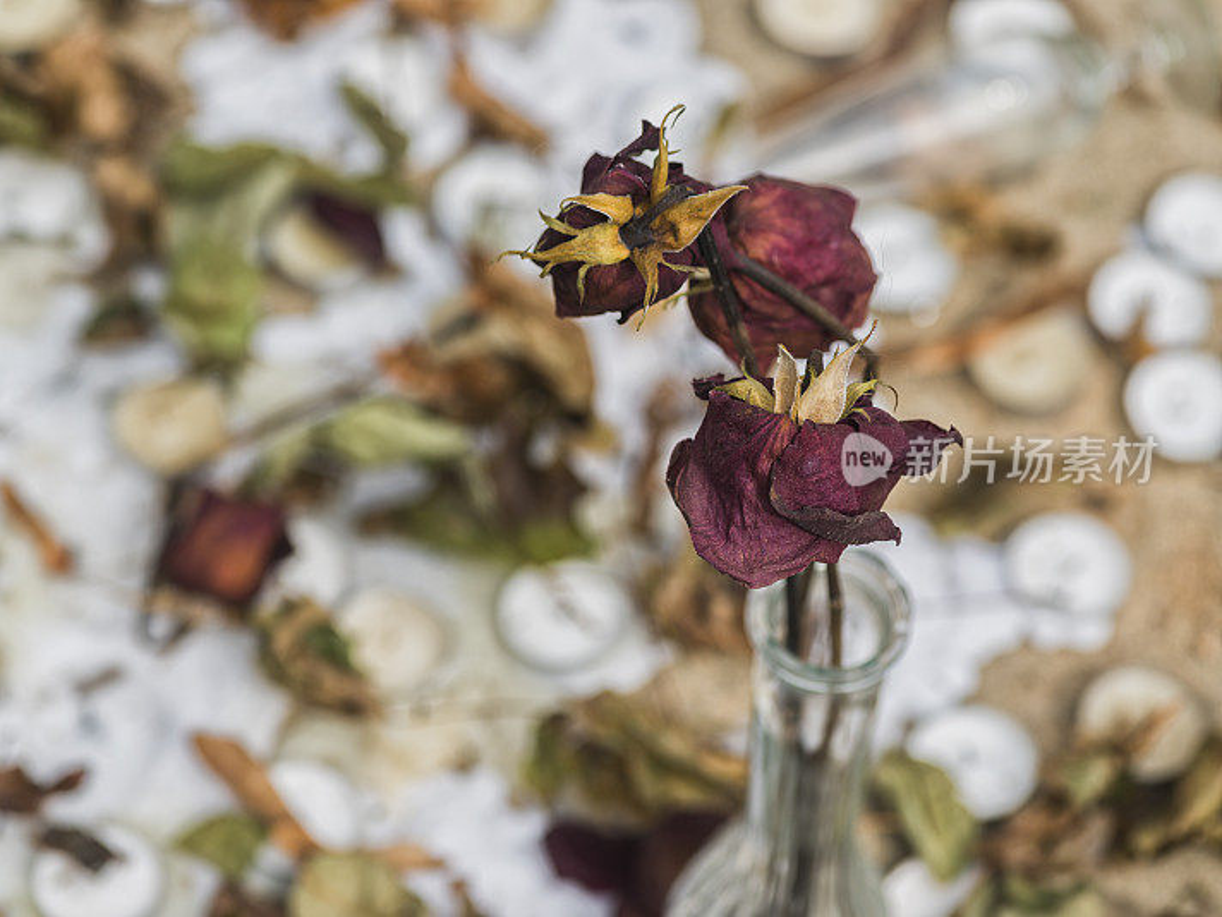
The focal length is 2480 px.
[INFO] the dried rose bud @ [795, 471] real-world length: 0.040 meters.
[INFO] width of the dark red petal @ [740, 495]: 0.028 meters.
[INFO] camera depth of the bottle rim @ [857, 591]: 0.442 meters.
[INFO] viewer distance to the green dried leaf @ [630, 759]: 0.567 meters.
